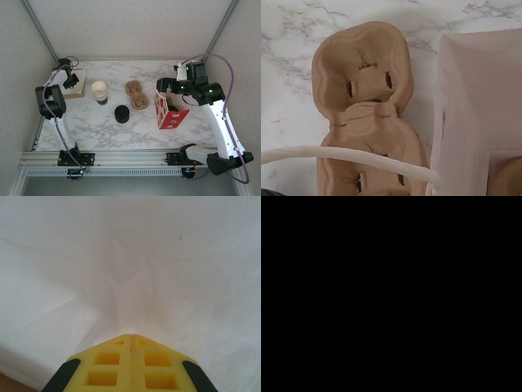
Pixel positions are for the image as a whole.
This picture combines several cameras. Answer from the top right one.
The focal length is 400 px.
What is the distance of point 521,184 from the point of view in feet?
1.187

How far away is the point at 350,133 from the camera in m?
0.395

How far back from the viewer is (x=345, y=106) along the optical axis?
440mm

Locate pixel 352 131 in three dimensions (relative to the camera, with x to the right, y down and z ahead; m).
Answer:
(-0.040, 0.033, 0.394)

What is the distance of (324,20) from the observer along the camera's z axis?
1.780 ft

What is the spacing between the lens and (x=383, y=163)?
0.118m

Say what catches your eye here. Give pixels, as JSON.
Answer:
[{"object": "open bag", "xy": [460, 195]}]

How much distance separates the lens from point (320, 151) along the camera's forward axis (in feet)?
0.361

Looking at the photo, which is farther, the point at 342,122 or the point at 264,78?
the point at 264,78

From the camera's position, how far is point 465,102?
224mm

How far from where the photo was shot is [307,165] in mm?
468

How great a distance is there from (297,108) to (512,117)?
31.1cm

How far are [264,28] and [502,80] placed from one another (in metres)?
0.448

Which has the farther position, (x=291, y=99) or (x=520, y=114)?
(x=291, y=99)

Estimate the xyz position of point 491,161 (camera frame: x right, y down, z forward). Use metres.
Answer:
(0.087, 0.057, 0.363)

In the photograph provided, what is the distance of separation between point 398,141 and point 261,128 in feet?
0.698

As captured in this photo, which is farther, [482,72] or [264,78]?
[264,78]

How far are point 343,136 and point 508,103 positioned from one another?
8.01 inches
